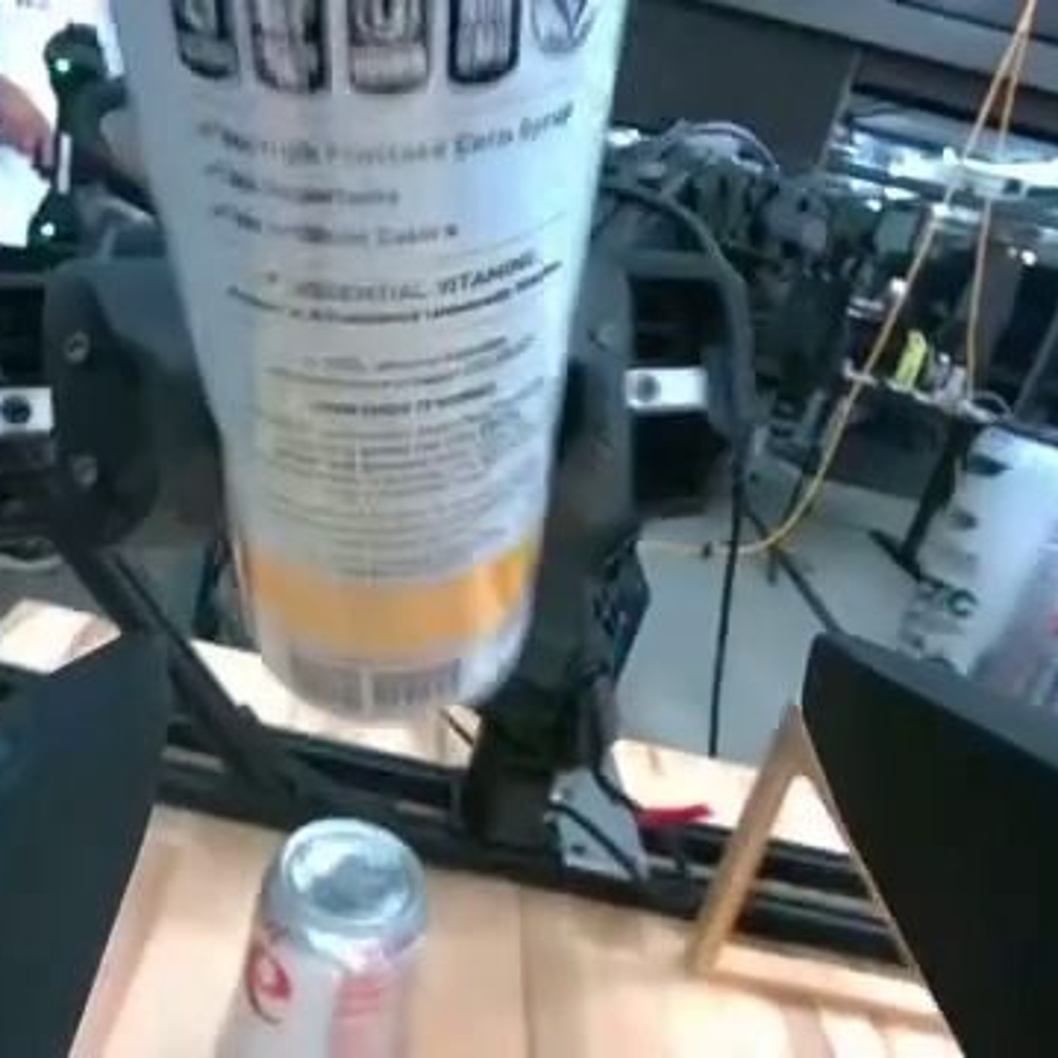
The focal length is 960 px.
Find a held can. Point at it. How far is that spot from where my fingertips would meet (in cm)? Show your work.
Where the fingertips would meet: pixel (513, 684), depth ≈ 10.9 cm
Held can: pixel (342, 912), depth ≈ 33.5 cm
Forward = object depth - fingertip depth = 33.5 - 10.9 = 22.6 cm
Right of the fingertips ≈ -3.8 cm
Down from the fingertips ≈ 11.9 cm
Straight-line distance = sqrt(forward^2 + right^2 + down^2) = sqrt(22.6^2 + (-3.8)^2 + 11.9^2) = 25.8 cm
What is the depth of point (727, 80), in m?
3.877
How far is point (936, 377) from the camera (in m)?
3.748
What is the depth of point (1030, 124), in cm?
415.6
